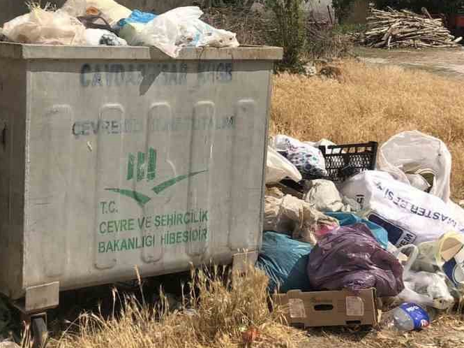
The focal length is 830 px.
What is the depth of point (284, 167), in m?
5.461
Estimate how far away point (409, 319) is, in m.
4.258
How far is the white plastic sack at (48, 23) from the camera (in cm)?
355.5
